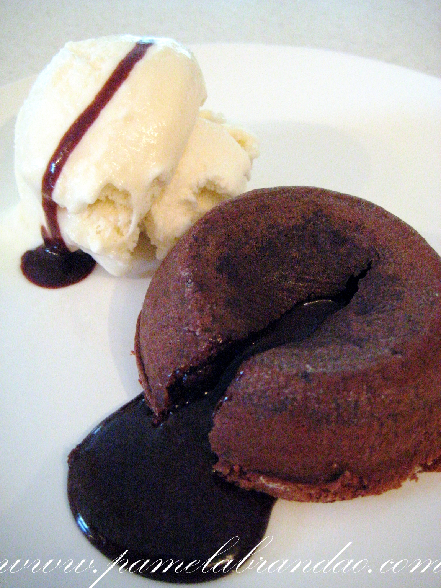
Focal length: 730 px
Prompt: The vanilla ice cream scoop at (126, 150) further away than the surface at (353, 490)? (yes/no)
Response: yes

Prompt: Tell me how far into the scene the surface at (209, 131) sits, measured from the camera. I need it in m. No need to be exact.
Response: approximately 0.20 m

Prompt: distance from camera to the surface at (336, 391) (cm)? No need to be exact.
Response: approximately 14 cm

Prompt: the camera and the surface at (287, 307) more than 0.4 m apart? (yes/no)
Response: no

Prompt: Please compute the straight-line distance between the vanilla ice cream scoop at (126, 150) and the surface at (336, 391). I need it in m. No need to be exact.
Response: approximately 0.08 m

